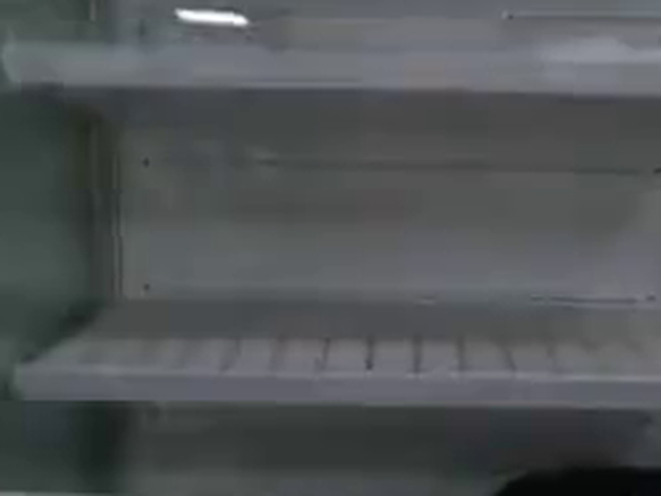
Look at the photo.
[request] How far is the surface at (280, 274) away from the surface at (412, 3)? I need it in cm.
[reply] 46 centimetres
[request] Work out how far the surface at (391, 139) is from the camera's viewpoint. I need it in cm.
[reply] 134 centimetres
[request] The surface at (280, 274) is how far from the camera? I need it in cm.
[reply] 138 centimetres
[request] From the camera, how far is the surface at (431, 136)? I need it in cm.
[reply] 134 centimetres
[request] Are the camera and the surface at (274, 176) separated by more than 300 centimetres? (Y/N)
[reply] N
